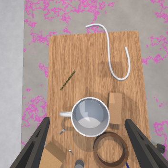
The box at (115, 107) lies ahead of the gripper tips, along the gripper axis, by 18.5 centimetres.
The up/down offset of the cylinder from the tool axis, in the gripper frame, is 25.8 centimetres down.
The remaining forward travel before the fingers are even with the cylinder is 9.8 centimetres.
